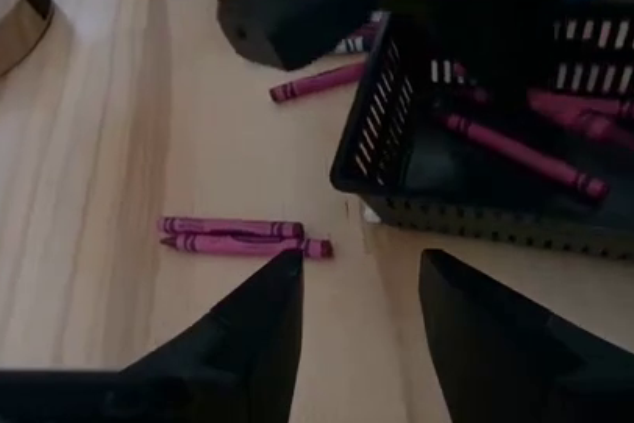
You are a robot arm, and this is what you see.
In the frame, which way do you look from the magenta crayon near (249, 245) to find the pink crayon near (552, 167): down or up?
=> Up.
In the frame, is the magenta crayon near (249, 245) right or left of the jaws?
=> Left.
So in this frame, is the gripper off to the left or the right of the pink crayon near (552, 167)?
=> Left.
